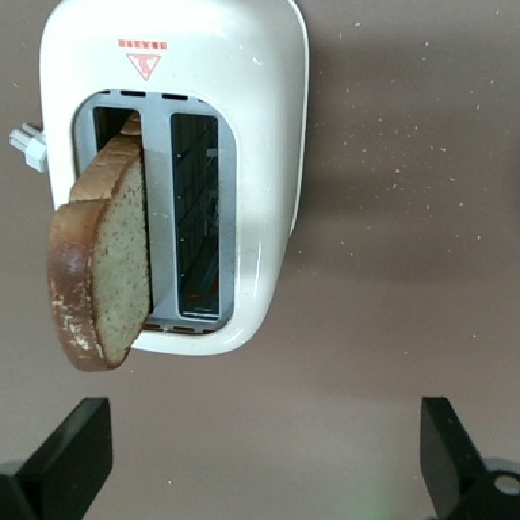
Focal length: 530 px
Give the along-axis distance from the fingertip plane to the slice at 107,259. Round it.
3 inches.

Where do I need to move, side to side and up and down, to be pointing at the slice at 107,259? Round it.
Left 3 inches, then up 1 inch.

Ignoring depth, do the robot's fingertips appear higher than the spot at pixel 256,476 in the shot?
Yes.

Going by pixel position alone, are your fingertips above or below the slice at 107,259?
The fingertips appear below the slice at 107,259 in the image.

